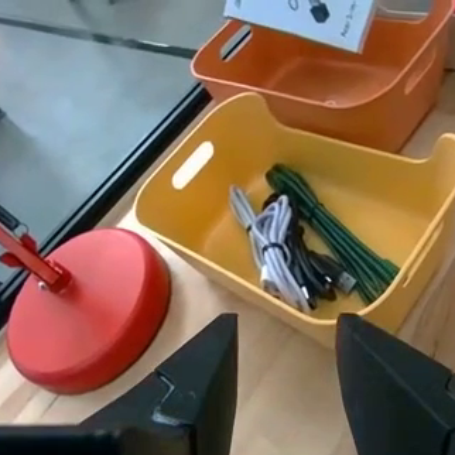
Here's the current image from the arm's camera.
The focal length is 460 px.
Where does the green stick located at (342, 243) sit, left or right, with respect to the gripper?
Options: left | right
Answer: right
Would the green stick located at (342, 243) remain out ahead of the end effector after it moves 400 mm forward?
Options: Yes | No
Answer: No
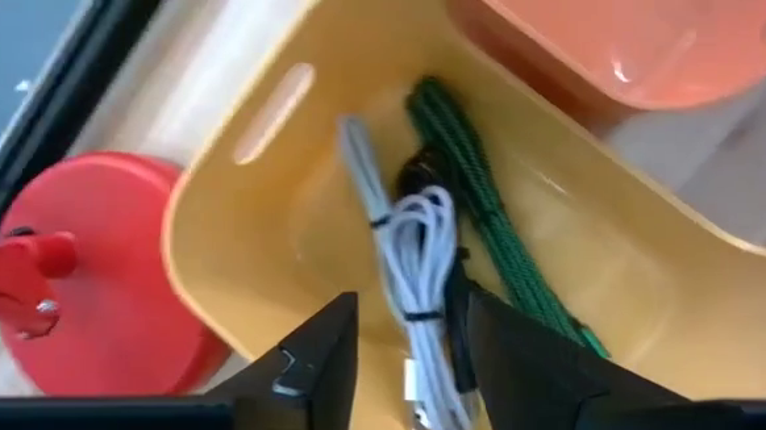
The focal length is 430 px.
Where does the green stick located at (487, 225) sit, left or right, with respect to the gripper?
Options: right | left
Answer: right
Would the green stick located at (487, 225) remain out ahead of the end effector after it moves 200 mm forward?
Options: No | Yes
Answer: No
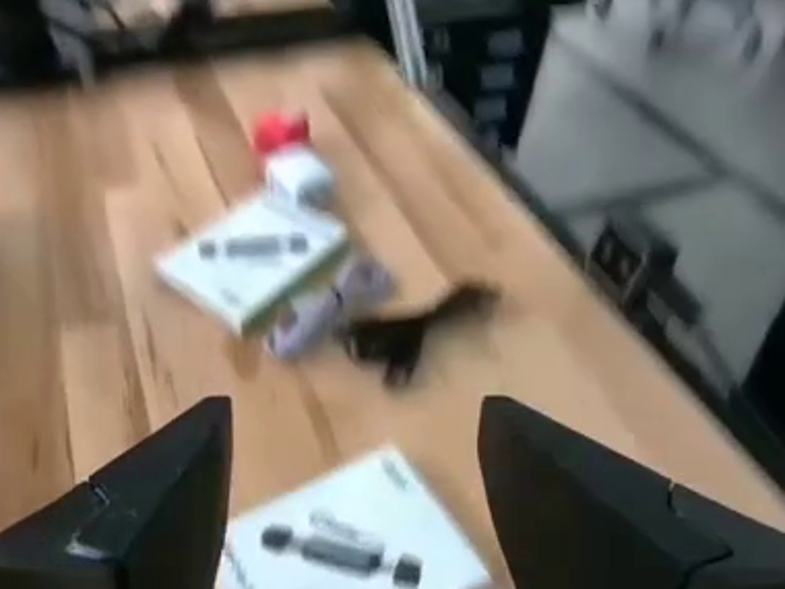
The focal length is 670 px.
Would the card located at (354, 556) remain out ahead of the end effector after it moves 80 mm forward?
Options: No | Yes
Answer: Yes
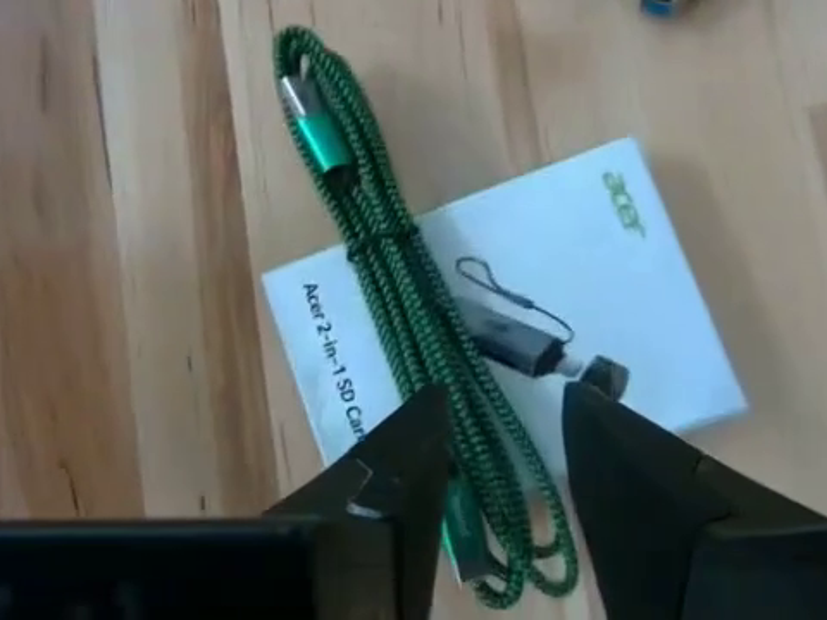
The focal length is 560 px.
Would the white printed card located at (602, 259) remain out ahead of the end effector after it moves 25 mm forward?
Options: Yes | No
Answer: Yes
